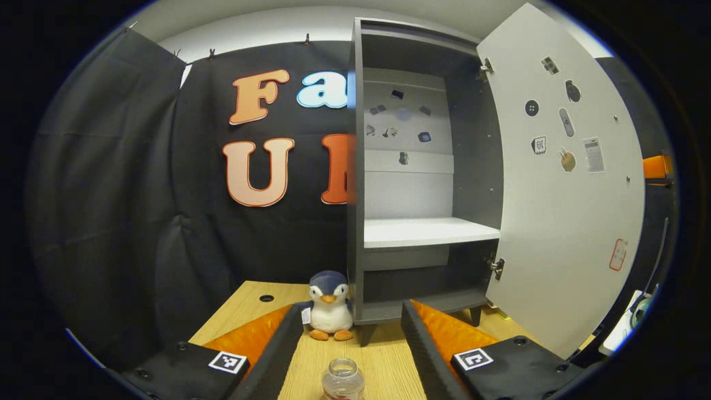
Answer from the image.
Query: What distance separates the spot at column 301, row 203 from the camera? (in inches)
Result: I'd estimate 32.5 inches.
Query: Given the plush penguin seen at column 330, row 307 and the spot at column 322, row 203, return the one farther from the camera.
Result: It would be the spot at column 322, row 203.
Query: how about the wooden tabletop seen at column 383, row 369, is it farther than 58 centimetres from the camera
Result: no
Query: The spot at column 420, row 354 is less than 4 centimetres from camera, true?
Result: no
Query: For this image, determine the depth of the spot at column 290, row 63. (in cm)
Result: Looks like 81.3 centimetres.
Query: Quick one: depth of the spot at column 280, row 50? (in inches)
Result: It's roughly 31.3 inches from the lens.
